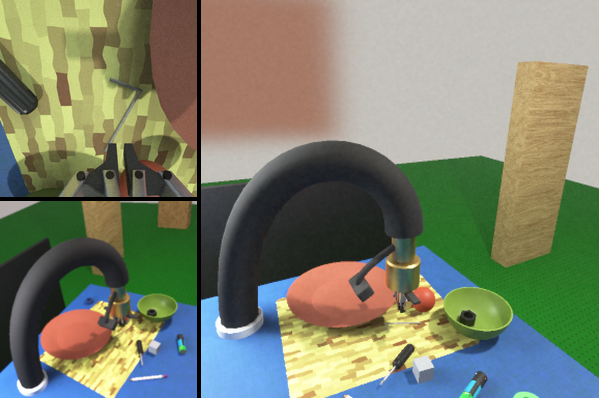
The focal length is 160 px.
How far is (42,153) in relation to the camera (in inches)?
6.85

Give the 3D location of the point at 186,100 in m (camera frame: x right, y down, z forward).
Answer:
(0.062, 0.001, 0.111)

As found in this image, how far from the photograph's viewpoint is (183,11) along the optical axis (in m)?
0.08

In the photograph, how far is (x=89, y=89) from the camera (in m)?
0.13

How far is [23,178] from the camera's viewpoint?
199mm

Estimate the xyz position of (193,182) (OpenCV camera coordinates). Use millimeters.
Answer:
(115, 102, 187)

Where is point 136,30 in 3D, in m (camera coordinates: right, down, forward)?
(0.025, -0.046, 0.107)

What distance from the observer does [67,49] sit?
0.12 metres

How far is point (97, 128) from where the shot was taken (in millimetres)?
153

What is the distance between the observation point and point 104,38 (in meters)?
0.11

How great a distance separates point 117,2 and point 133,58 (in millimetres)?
38

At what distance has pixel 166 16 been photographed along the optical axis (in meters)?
0.08

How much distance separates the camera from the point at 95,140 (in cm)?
16.1

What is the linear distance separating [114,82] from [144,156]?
0.09 m
